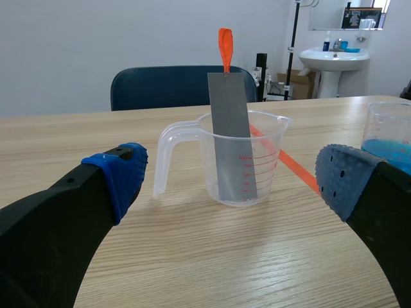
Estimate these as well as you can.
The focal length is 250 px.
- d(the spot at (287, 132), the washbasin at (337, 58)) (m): 1.956
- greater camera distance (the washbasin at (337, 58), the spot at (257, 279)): washbasin at (337, 58)
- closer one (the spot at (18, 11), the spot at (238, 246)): spot at (238, 246)
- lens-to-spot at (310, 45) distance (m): 2.479
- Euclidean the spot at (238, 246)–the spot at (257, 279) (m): 0.036
